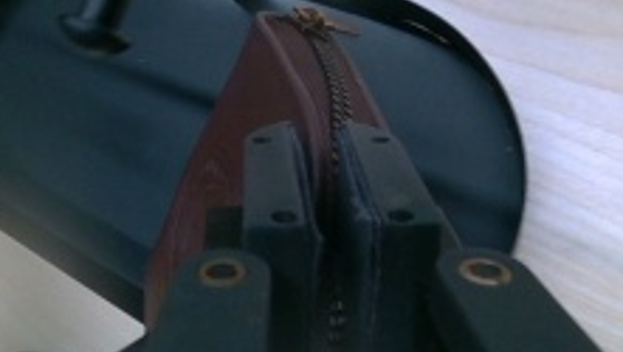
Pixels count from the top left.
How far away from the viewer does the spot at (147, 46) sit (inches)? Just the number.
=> 11.3
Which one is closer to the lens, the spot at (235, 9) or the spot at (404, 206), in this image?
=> spot at (404, 206)
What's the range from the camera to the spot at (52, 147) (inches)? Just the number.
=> 11.8
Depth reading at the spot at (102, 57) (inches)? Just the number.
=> 11.6
